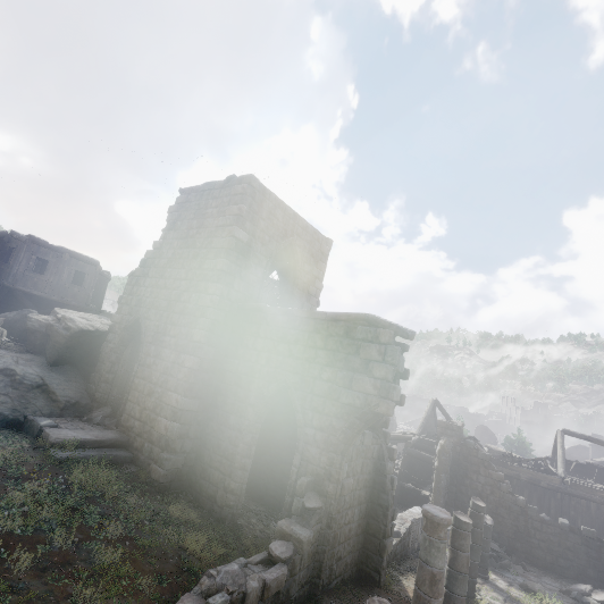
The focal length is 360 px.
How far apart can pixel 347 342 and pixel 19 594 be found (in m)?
7.79

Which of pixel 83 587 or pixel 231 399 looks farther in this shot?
pixel 231 399

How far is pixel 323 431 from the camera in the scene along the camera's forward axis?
9.68m

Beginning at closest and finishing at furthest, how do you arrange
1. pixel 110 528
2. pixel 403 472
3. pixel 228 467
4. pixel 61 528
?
pixel 61 528
pixel 110 528
pixel 228 467
pixel 403 472

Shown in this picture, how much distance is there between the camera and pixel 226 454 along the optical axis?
36.7 ft

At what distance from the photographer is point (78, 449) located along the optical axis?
35.6 feet

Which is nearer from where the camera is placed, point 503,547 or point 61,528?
point 61,528

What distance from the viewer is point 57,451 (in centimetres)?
1022

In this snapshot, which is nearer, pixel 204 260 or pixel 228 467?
pixel 228 467

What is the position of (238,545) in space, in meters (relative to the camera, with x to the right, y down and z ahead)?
(-1.64, 6.23, 9.67)

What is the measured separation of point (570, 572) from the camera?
18.6 meters

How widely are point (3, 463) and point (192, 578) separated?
17.4ft

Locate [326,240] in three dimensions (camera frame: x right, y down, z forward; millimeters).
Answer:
(1123, -2937, 17062)

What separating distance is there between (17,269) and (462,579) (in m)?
24.4

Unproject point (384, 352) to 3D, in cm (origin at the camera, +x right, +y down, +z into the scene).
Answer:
(206, 126, 937)

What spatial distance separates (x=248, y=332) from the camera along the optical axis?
12.2m

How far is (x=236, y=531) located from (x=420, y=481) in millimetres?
21510

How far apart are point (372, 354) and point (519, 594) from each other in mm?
13464

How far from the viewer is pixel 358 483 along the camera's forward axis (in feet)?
35.2

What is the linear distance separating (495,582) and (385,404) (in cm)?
1264

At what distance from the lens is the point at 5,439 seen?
9.86 meters

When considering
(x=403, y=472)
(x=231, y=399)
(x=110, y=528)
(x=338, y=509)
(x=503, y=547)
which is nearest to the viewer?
(x=110, y=528)

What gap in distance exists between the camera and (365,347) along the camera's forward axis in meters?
9.64
